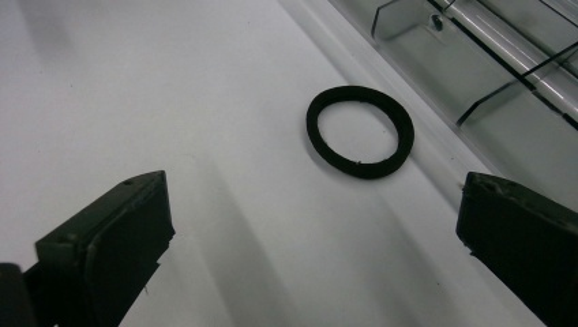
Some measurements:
Question: What distance is the spot at (525, 192) from the camera at? In cm, please. A rough figure will do. Leave out the unit.
Answer: 7

Question: In three-dimensional space, how far apart are the spot at (420, 259) and the spot at (323, 71)? In cm, please. A rough figure will do. Leave out the unit.
Answer: 10

Question: What's the camera depth reading for the spot at (83, 134)? In cm, please. A rough figure will do. Leave out the unit.
Answer: 14

Question: Find the depth of the spot at (96, 115). In cm, please. A rough figure will do. Leave out the unit.
Answer: 15

Question: Which of the spot at (484, 71) and the spot at (420, 259) is at the greater distance from the camera?
Answer: spot at (484, 71)

Question: how far is it the spot at (83, 134) to the spot at (525, 192)
In cm, please. A rough figure will do. Leave out the unit.
Answer: 17

Question: Using depth, how far is the spot at (220, 101) from the spot at (484, 71)? In cm, please. A rough figure will do. Leave out the unit.
Answer: 13

Question: Distance of the spot at (323, 71) from the lens? In cm, please. A rough figure will do. Leave out the unit.
Answer: 15

